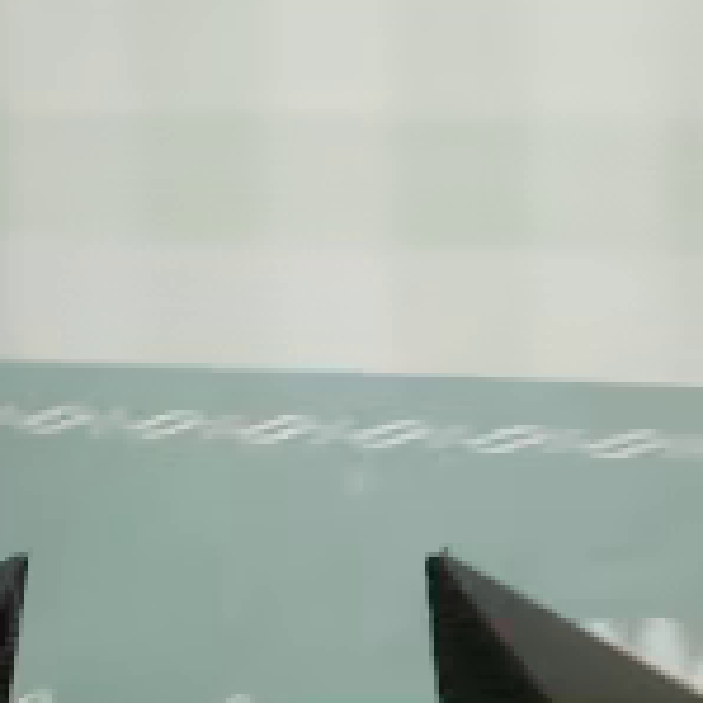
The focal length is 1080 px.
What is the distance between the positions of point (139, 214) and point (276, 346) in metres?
0.06

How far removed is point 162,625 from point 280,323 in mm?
109

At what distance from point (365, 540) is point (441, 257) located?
0.10m

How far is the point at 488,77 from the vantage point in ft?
1.16

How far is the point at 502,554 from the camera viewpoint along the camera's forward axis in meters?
0.36

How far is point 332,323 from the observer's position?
354 millimetres

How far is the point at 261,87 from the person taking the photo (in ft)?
1.15

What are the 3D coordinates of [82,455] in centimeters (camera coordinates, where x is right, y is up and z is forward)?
(-8.9, -3.5, 35.3)

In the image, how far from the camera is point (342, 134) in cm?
35.1

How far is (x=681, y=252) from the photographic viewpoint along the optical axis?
358 mm

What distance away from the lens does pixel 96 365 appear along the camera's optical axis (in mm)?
351

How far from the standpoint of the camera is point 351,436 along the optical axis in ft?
1.17

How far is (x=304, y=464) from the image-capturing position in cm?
35.6

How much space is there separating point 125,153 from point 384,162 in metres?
0.08

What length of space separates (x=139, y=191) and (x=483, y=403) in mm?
132

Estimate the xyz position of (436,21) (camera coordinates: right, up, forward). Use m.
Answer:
(0.026, 0.105, 0.351)

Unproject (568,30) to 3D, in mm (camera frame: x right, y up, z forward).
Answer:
(67, 101, 353)

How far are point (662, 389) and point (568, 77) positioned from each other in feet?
0.34
